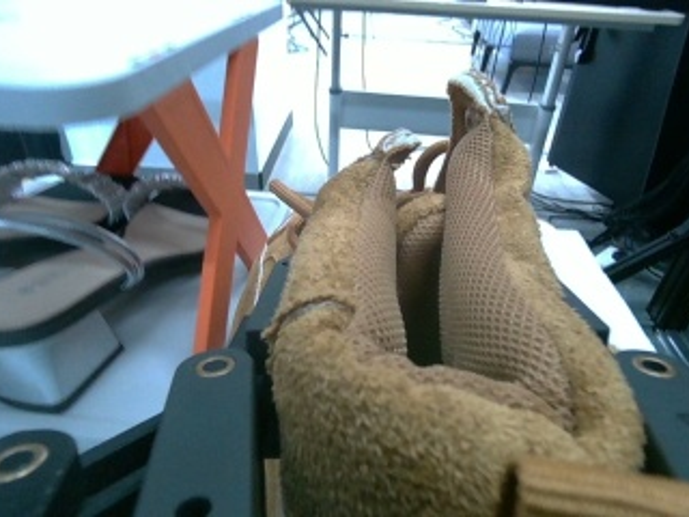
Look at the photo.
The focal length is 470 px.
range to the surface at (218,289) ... 0.252 metres
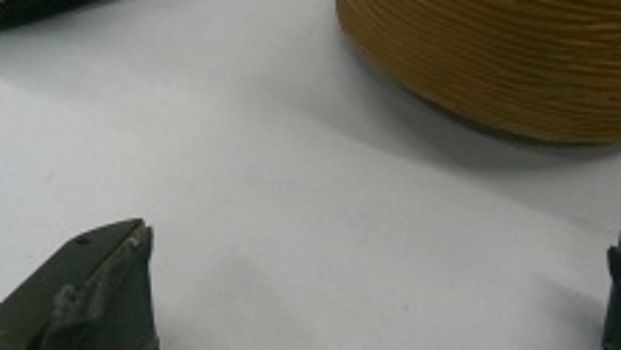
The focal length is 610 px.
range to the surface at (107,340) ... 0.073 metres
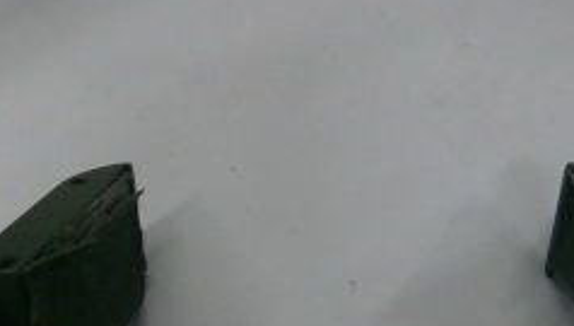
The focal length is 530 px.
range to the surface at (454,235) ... 0.104 metres
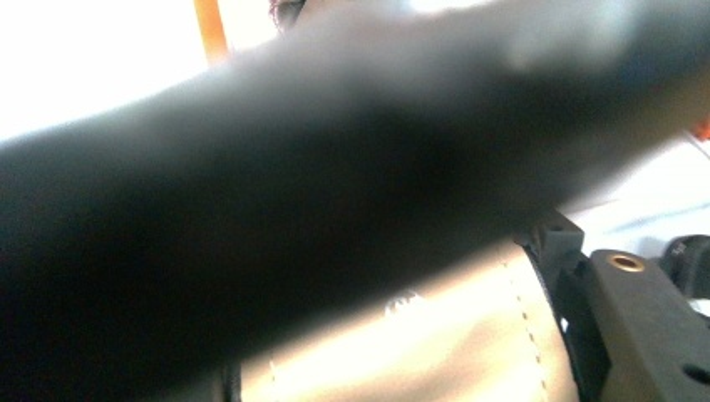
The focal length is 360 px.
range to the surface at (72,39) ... 0.205 metres
